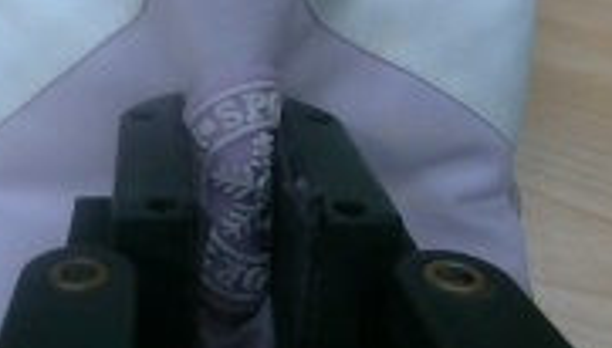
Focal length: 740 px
How far away does point (539, 336) sit from the point where this was shot?
about 6.8 centimeters
Compute the depth of point (96, 288) in camera coordinates.
about 6.6 centimeters
What's the z-distance of point (593, 275) from the camera?
about 16.3 centimeters
how far between point (258, 5) and point (96, 288)
about 4.5 centimeters
depth from camera for point (258, 5)
about 9.4 centimeters
which one closer to camera, point (11, 103) or point (79, 265)?
point (79, 265)
